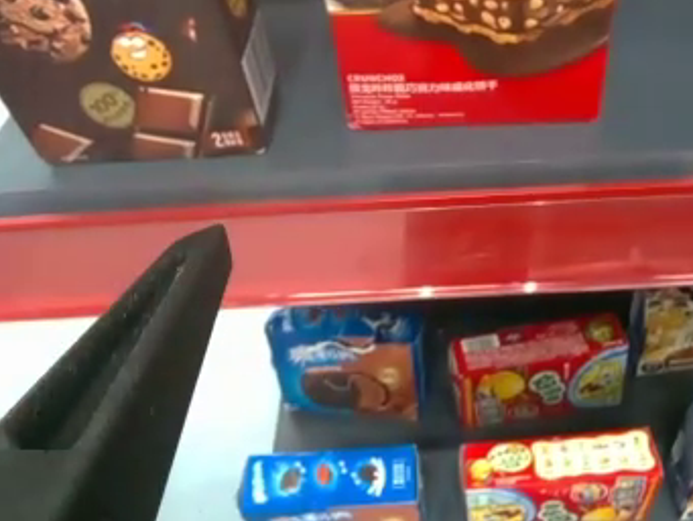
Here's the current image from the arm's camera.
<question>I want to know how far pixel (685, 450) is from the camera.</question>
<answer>416 millimeters</answer>
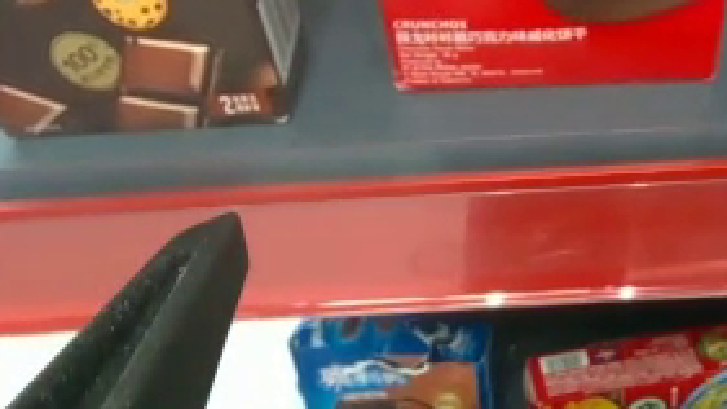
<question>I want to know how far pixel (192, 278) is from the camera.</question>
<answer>113 millimeters</answer>
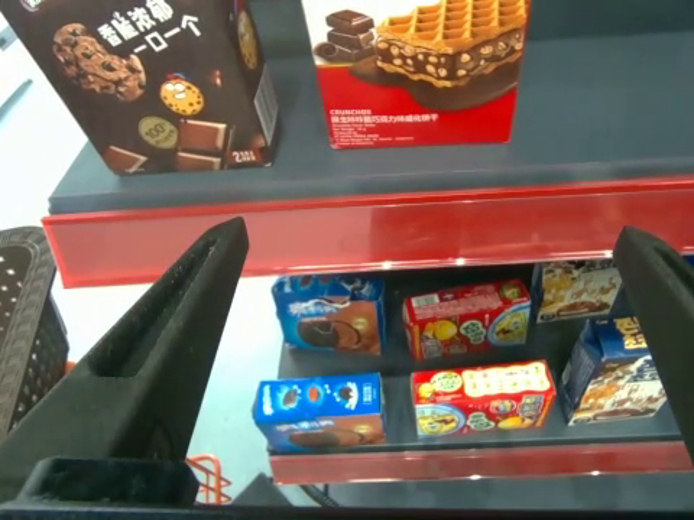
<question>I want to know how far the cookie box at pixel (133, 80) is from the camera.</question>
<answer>203 millimeters</answer>
